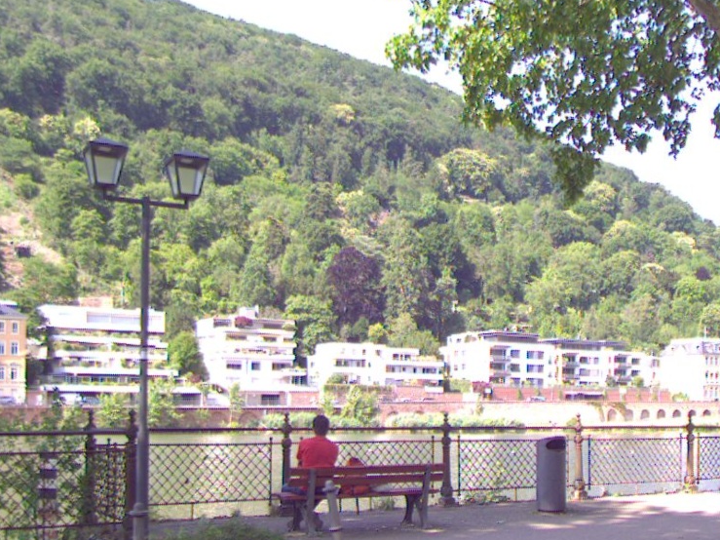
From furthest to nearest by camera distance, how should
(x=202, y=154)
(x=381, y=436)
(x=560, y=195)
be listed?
(x=560, y=195)
(x=381, y=436)
(x=202, y=154)

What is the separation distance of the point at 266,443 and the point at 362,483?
5.97ft

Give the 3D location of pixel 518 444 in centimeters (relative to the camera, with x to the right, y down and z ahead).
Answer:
(241, 255, 1427)

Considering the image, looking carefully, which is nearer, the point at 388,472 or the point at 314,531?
the point at 314,531

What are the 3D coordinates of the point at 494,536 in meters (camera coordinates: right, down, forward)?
(1.43, 2.71, 9.89)

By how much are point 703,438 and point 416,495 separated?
7373 mm

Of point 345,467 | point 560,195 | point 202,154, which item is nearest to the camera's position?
point 202,154

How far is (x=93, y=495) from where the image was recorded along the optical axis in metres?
9.79

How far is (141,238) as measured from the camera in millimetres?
9576

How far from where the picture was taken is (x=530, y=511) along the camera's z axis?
11.8m

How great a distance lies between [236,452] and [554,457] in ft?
13.8

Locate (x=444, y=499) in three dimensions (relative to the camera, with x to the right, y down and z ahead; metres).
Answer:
(1.21, 3.11, 13.24)

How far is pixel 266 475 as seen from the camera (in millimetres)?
12305

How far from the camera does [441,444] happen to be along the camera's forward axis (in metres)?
13.5

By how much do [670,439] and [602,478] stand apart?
1.55 m

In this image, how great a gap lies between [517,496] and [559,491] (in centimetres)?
118

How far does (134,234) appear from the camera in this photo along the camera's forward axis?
9545 mm

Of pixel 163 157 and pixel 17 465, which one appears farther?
pixel 17 465

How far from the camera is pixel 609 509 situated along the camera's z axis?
12.1 metres

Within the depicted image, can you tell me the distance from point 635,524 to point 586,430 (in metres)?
4.34

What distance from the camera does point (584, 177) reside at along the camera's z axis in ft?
67.3

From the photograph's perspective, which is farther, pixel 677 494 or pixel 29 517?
pixel 677 494

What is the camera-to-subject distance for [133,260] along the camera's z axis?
949cm
